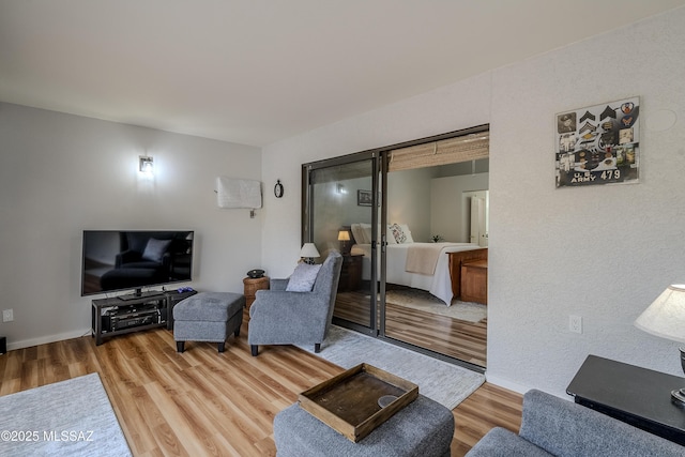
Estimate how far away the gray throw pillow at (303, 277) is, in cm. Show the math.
Edge pixels: (285, 290), (321, 265)
Real size: about 43.6 cm
Size in the image = sqrt((321 - 285)^2 + (290 - 265)^2) = 44 px
Focal length: about 330 px
Depth = focal length * real size / size in the image = 330 * 43.6 / 44 = 327.0 cm
